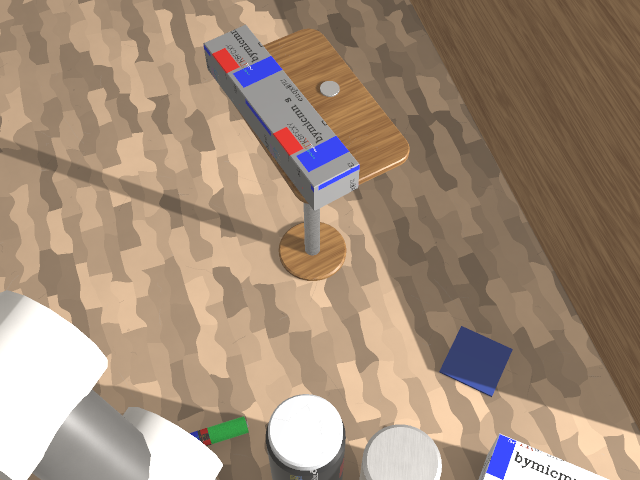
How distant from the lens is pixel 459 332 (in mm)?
971

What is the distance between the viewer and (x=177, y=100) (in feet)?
3.79

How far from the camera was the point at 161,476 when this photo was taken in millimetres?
708

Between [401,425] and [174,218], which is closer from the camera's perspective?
[401,425]

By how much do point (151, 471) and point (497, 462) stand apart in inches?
13.23

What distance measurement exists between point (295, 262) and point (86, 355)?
0.41m

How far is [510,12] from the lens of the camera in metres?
1.41

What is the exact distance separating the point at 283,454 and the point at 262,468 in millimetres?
146

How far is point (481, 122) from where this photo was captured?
1.66 metres

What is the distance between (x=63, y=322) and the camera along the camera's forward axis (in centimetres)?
63.0

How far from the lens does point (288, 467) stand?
30.28 inches

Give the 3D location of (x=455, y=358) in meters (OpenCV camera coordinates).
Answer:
(0.153, 0.133, 0.954)

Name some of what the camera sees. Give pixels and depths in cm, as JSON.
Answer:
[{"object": "coin", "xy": [329, 88], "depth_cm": 81.1}, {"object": "tile", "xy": [476, 361], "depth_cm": 95.2}]

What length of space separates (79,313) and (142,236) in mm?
122

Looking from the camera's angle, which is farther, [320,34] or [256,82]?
[320,34]

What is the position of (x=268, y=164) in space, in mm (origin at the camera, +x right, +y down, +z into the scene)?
(-67, -98, 1099)

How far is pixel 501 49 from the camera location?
1.48m

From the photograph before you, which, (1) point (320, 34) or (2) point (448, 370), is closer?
(1) point (320, 34)
